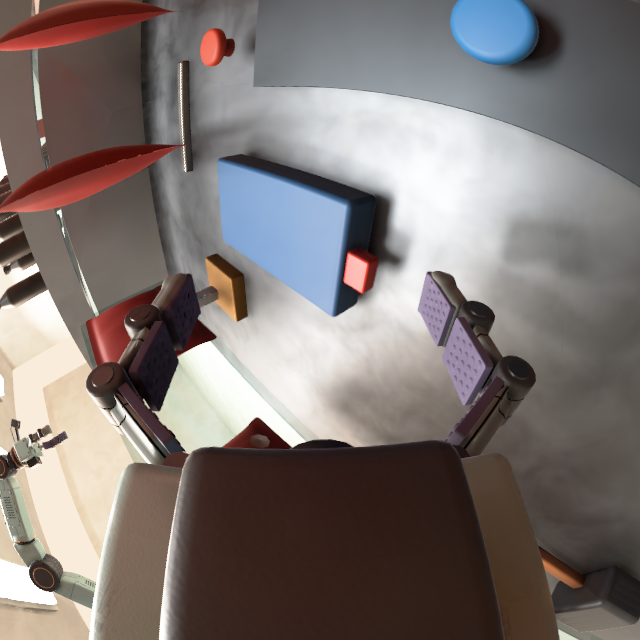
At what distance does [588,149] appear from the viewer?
7.5 centimetres

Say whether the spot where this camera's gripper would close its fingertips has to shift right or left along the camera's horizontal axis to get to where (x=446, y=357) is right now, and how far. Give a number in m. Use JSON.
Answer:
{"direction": "right", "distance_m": 0.056}

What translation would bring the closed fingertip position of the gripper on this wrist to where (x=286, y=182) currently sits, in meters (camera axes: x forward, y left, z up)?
(0.055, 0.018, 0.080)

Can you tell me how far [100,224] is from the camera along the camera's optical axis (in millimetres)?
521

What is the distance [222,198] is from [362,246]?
15.2 centimetres

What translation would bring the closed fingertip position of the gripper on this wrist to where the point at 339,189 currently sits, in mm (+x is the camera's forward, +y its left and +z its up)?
(43, -17, 69)

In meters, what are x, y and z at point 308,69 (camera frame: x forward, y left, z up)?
(0.150, 0.007, 0.159)

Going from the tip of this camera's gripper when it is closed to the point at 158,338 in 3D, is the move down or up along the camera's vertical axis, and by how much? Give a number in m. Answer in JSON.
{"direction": "down", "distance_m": 0.020}

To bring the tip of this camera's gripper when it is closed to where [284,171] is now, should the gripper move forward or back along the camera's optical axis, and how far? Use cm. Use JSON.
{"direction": "forward", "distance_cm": 6.9}

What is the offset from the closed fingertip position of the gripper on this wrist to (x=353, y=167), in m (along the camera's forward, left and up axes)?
(0.045, -0.027, 0.086)

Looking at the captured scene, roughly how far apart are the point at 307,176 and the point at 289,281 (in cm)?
8.4

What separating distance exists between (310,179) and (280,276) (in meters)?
0.086

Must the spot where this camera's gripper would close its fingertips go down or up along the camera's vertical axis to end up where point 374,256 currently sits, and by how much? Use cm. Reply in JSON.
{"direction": "up", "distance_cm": 2.6}

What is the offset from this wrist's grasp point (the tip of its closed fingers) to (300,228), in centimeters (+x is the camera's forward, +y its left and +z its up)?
(6.6, 0.9, 4.9)

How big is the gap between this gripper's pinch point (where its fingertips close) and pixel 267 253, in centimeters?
12.4

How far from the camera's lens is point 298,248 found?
0.711ft

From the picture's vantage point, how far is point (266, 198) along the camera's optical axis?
0.217m

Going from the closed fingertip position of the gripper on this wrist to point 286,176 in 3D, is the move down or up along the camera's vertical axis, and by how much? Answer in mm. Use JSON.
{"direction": "up", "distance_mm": 86}

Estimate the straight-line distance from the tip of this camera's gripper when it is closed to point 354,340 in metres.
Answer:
0.133

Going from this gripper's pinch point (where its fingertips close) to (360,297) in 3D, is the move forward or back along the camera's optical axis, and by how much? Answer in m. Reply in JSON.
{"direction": "forward", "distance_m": 0.096}
